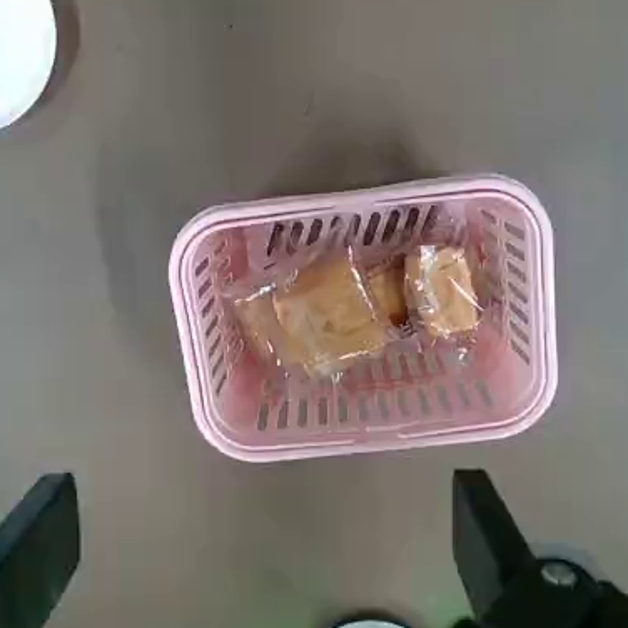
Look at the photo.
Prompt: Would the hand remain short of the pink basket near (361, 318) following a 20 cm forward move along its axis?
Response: yes

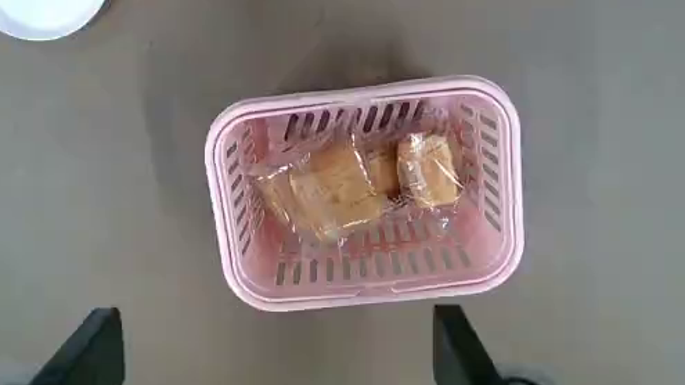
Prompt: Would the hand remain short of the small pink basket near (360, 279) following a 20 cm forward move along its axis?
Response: yes

